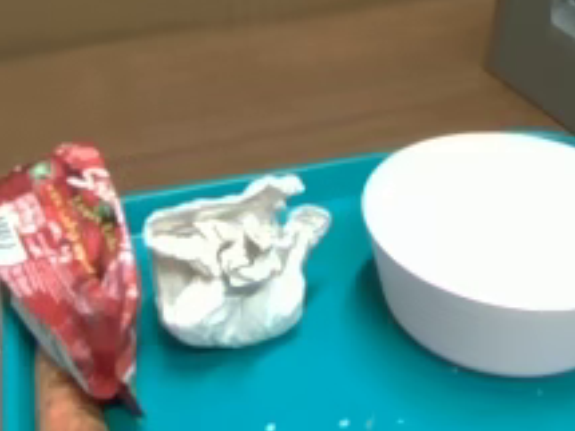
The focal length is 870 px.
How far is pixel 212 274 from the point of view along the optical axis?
0.326 metres

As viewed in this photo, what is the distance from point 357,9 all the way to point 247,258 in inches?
14.95

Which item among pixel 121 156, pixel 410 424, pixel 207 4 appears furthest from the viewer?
pixel 207 4

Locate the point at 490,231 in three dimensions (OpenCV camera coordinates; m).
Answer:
(0.090, 0.007, 0.383)

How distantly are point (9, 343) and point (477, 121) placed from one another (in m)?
0.297

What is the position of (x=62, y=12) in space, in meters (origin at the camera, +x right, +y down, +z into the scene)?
(-0.157, -0.142, 0.600)

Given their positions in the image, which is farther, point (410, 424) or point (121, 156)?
point (121, 156)

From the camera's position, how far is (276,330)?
347mm

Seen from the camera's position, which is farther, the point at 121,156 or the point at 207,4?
the point at 207,4

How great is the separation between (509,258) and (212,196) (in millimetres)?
142

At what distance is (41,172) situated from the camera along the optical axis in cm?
38.5

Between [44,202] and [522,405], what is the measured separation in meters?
0.212

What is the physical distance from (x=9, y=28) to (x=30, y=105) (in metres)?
0.090

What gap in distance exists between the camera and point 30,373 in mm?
328

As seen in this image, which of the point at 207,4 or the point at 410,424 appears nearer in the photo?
the point at 410,424

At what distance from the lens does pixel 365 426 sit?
319 mm

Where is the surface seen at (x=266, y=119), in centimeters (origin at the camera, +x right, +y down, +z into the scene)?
(-1.3, -5.8, 51.8)

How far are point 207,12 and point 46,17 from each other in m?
0.114

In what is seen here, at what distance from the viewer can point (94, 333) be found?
1.048 feet

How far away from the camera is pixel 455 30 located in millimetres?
622

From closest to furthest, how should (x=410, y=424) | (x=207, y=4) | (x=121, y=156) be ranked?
(x=410, y=424)
(x=121, y=156)
(x=207, y=4)

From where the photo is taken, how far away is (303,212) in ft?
1.162

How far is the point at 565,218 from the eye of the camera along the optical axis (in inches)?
14.91
